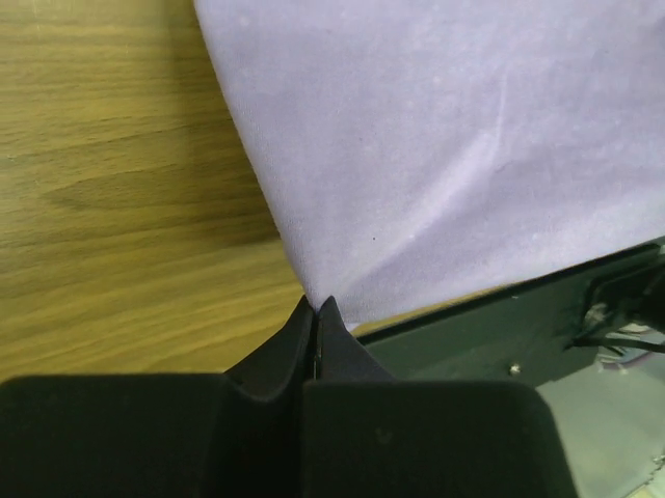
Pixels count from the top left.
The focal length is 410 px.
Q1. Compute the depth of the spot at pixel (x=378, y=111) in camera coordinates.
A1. 18.1 centimetres

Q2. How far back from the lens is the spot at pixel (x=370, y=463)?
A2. 2.9 centimetres

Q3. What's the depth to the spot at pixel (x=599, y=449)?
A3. 57.0 centimetres

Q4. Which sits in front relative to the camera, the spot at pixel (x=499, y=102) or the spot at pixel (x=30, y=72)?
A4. the spot at pixel (x=30, y=72)

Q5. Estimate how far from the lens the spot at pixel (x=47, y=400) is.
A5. 3.2 centimetres

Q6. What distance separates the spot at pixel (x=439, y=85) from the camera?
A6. 18.8 centimetres

